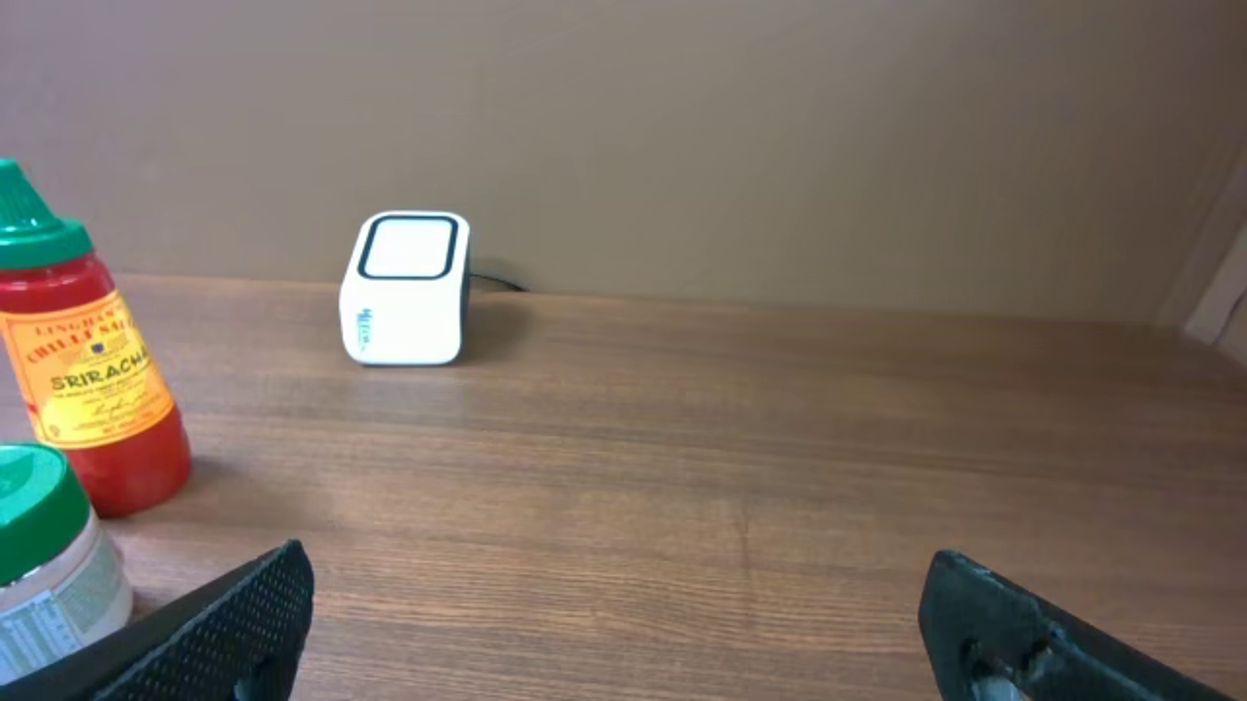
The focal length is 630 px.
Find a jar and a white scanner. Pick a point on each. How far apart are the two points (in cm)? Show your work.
Jar: pixel (67, 594), depth ~ 24.5 cm
White scanner: pixel (404, 283), depth ~ 48.0 cm
Difference in the image plane ~ 15.5 cm
Depth difference = 48.0 - 24.5 = 23.5 cm
Distance = sqrt(difference in the image plane**2 + depth difference**2) = sqrt(15.5**2 + 23.5**2) = 28.2 cm
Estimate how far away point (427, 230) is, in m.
0.528
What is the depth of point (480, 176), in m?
0.585
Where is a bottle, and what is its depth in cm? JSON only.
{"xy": [102, 407], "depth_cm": 31.0}
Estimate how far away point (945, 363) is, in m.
0.540
